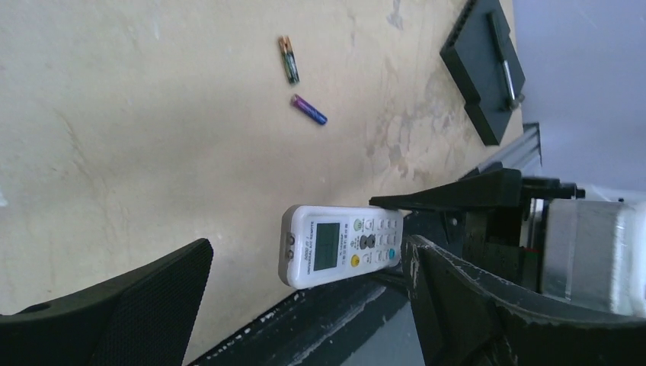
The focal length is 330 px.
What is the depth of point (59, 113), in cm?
21.1
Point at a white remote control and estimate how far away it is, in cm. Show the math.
Pixel: (340, 240)
Opposite edges: (339, 279), (342, 207)
Size in pixels = sqrt((342 - 339)^2 + (279 - 207)^2) = 72 px
Real size ≈ 4.7 cm
Distance = focal length * real size / size in pixels = 330 * 4.7 / 72 = 21.5 cm
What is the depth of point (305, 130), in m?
0.334
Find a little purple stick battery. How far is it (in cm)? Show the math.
Pixel: (299, 103)
Opposite edges: (292, 98), (325, 122)
Size in pixels = sqrt((325 - 292)^2 + (122 - 98)^2) = 41 px
Real size ≈ 4.3 cm
Distance = focal length * real size / size in pixels = 330 * 4.3 / 41 = 34.6 cm
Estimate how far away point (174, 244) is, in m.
0.262
